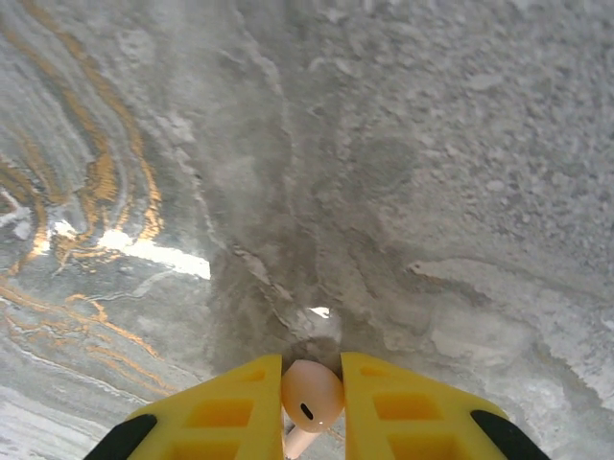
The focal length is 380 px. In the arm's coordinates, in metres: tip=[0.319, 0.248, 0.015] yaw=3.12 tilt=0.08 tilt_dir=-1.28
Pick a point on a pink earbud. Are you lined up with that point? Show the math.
Pink earbud: pixel (309, 398)
Going straight down, the gripper lands at: (312, 372)
Gap right in the image ≈ 0.000 m
Gap up in the image ≈ -0.002 m
Image right, in the arm's axes = (cos(yaw), sin(yaw)) = (cos(3.12), sin(3.12)) = (-1.000, 0.022)
Image up, in the arm's axes = (-sin(yaw), cos(yaw)) = (-0.022, -1.000)
Move = gap right × image right + gap up × image up = 0.000 × (-1.000, 0.022) + (-0.002) × (-0.022, -1.000) = (0.000, 0.002) m
Target = tip + move = (0.319, 0.248) + (0.000, 0.002) = (0.319, 0.250) m
Distance to move = √(0.000² + 0.002²) = 0.002 m
Lined up (within 0.02 m)? 0.002 < 0.02, so yes
